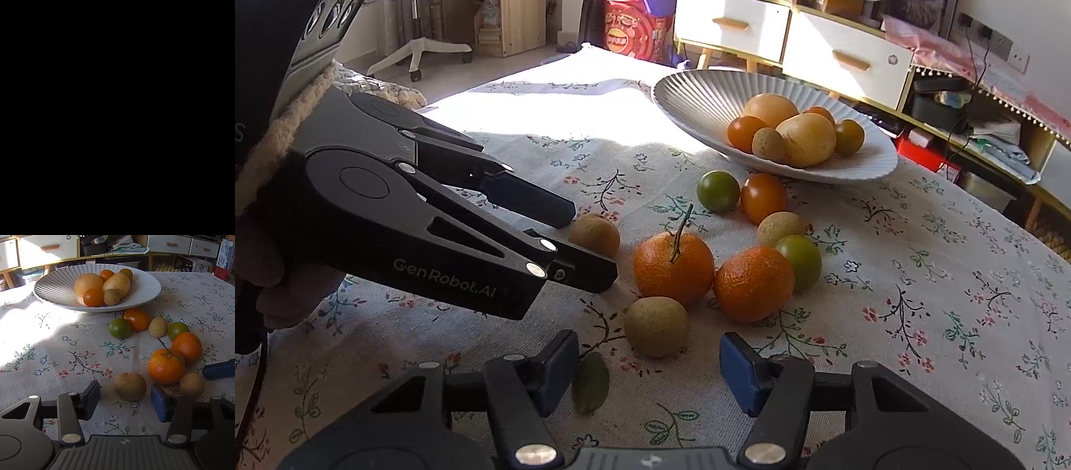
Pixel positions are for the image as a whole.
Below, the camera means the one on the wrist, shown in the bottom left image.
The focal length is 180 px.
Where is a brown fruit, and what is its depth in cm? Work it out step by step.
Position in the image: (130, 386)
Opposite edges: (114, 386), (146, 386)
Size in pixels = 146 - 114 = 32 px
Real size ≈ 2.8 cm
Distance from the camera = focal length * real size / size in pixels = 180 * 2.8 / 32 = 15.7 cm
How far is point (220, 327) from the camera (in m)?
0.26
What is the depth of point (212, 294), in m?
0.39
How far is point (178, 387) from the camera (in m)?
0.17
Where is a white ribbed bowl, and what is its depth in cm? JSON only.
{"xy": [145, 286], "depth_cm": 29.4}
